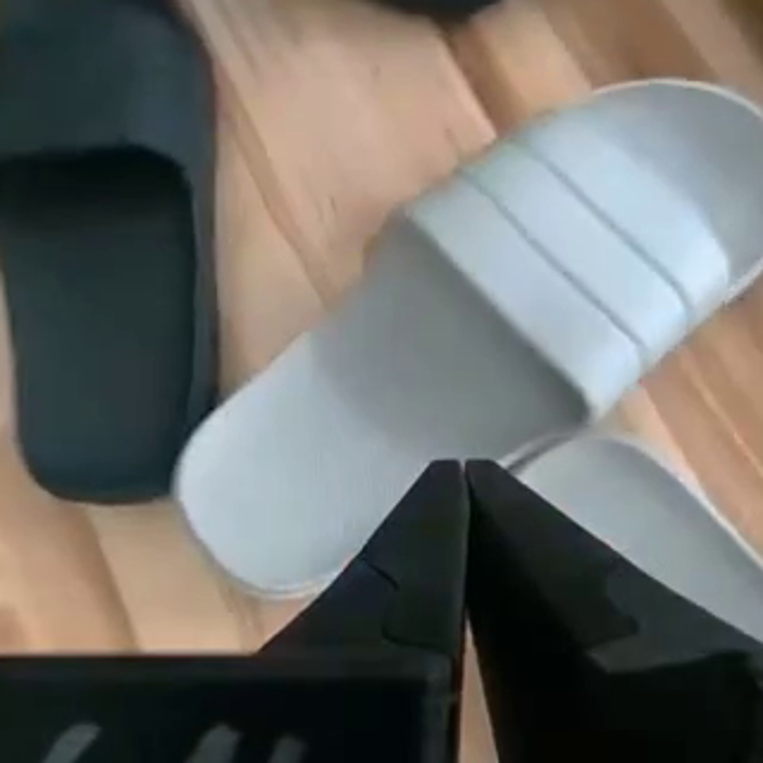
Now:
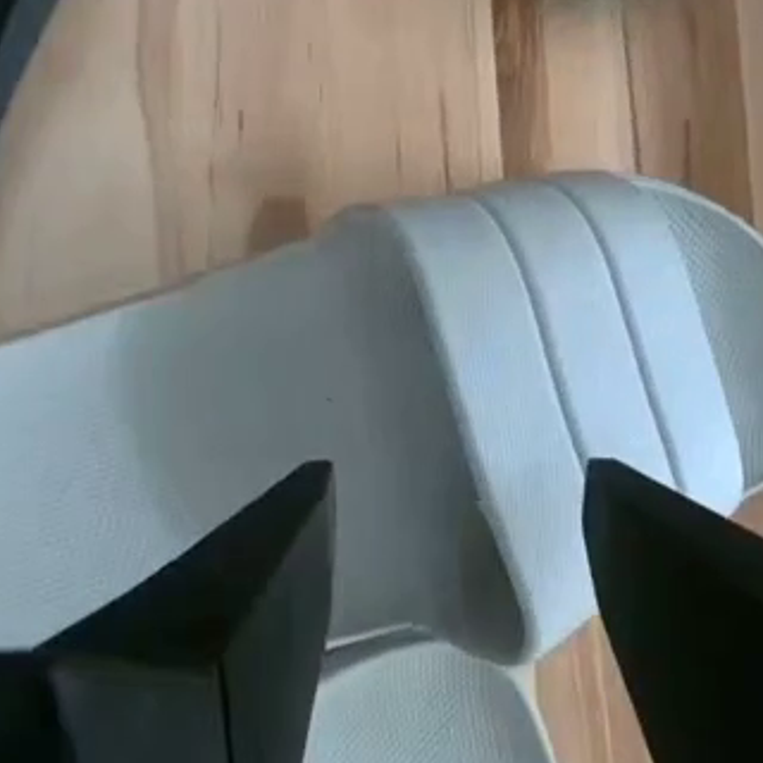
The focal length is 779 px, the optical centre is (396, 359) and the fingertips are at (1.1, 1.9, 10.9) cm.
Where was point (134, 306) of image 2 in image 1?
[307, 332]
